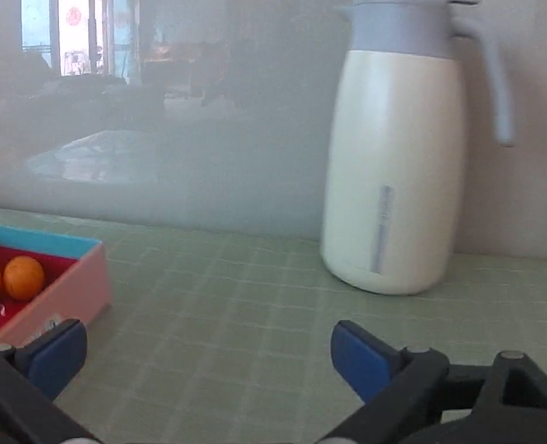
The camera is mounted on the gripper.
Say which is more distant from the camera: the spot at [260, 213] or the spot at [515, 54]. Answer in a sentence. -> The spot at [260, 213] is further.
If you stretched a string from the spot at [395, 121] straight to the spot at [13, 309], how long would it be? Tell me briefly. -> Somewhere around 36.3 cm.
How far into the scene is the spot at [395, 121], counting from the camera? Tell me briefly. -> About 34.6 cm from the camera.
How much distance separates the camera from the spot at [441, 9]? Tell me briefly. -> Estimated at 31.9 cm.
